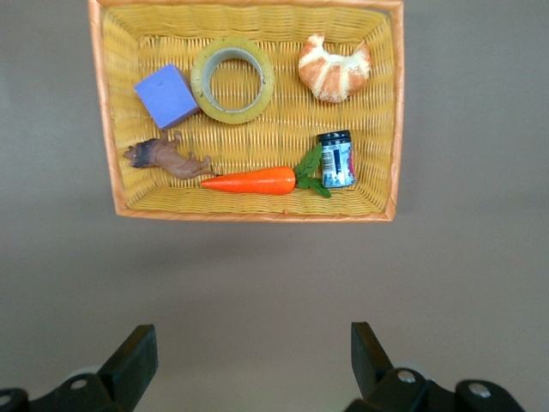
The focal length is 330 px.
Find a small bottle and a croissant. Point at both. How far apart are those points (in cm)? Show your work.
Small bottle: at (338, 173), depth ≈ 46.9 cm
Croissant: at (334, 76), depth ≈ 44.0 cm
Gap across the image ≈ 12.7 cm
Depth gap = 46.9 - 44.0 = 2.9 cm
Distance = √(gap across the image² + depth gap²) = √(12.7² + 2.9²) = 13.0 cm
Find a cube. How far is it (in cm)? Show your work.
Location: (165, 92)
Opposite edges: (148, 109), (189, 83)
Size in the image = √((189 - 148)² + (109 - 83)²) = 49 px
Actual size ≈ 6.4 cm
Depth = focal length · actual size / size in the image = 330 · 6.4 / 49 = 43.1 cm
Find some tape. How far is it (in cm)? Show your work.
Location: (224, 49)
Opposite edges: (232, 37), (232, 124)
Size in the image = 124 - 37 = 87 px
Actual size ≈ 11.0 cm
Depth = focal length · actual size / size in the image = 330 · 11.0 / 87 = 41.7 cm
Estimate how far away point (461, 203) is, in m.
0.526
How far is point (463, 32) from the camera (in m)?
0.475
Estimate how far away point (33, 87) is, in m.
0.490
